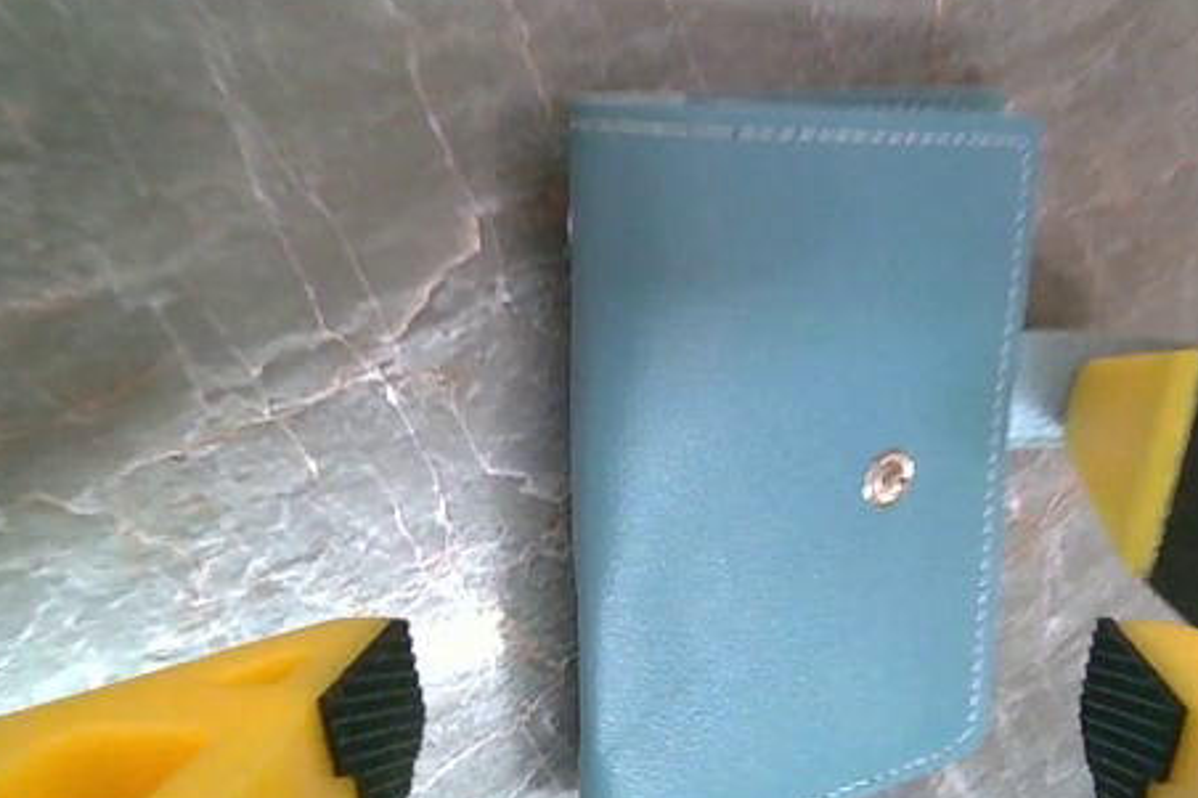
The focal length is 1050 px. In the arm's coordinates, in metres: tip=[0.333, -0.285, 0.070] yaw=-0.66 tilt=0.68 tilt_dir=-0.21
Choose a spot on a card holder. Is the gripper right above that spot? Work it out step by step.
Card holder: at (793, 497)
Spot straight below the gripper: (506, 486)
Gap right in the picture: about 0.032 m
Gap up in the picture: about -0.003 m
Picture right, in the arm's axes = (cos(yaw), sin(yaw)) = (cos(-0.66), sin(-0.66)) = (0.790, -0.613)
Picture up, in the arm's axes = (-sin(yaw), cos(yaw)) = (0.613, 0.790)
Move = gap right * picture right + gap up * picture up = 0.032 * (0.790, -0.613) + (-0.003) * (0.613, 0.790) = (0.023, -0.022) m
New position = tip + move = (0.333, -0.285) + (0.023, -0.022) = (0.356, -0.307) m
Distance to move = sqrt(0.023^2 + (-0.022)^2) = 0.032 m
Lined up (within 0.02 m)? 0.032 >= 0.02, so no
